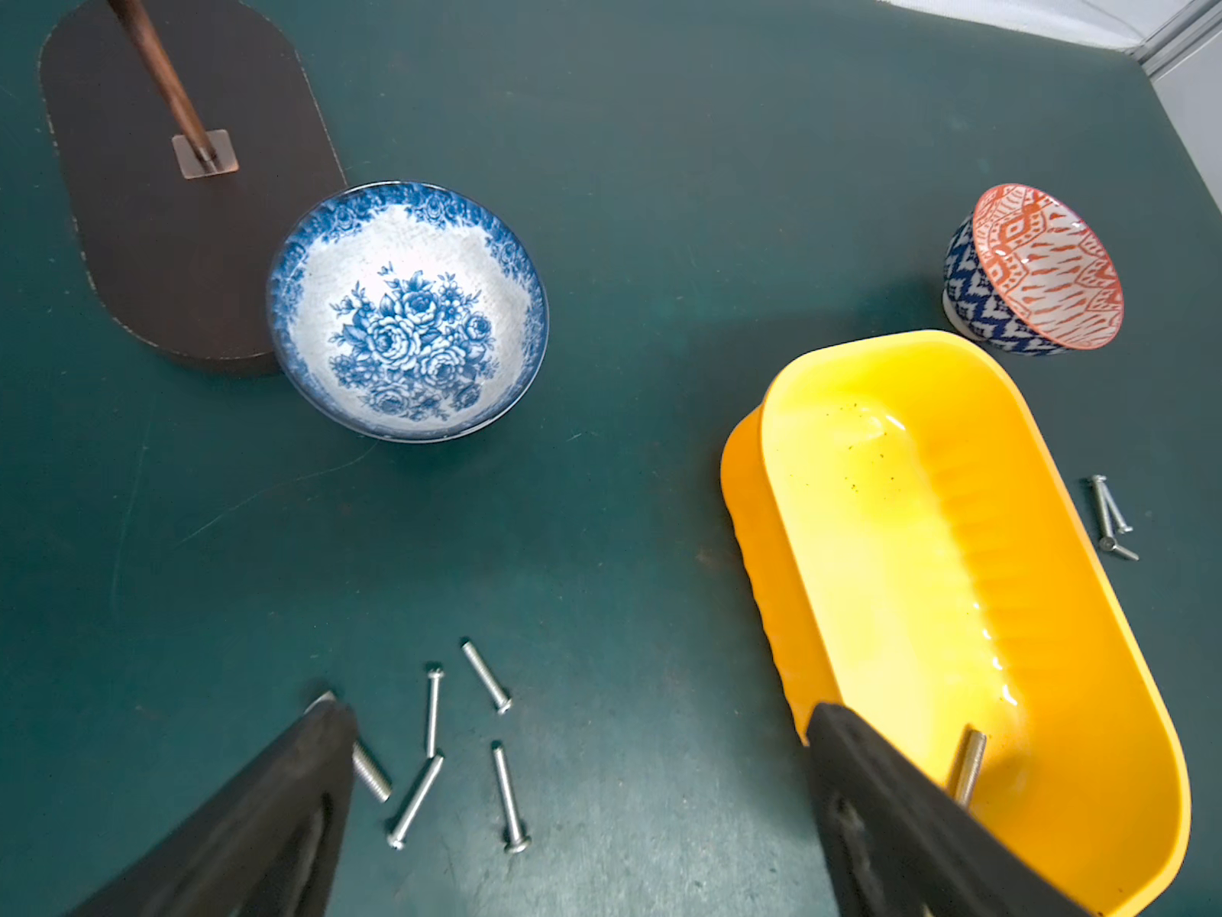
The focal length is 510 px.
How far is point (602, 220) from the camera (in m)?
0.326
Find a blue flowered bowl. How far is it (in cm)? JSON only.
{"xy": [408, 310], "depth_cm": 26.3}
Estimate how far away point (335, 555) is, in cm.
23.5
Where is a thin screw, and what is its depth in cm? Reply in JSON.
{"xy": [470, 651], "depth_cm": 23.4}
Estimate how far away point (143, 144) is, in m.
0.253
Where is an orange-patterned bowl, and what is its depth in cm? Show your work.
Location: (1035, 294)
Edge pixels: (949, 247), (1122, 301)
Apparent span = sqrt((1122 - 949)^2 + (301 - 247)^2) = 181 px
Real span ≈ 12.1 cm
Distance from the camera = focal length * real span / apparent span = 510 * 12.1 / 181 = 34.1 cm
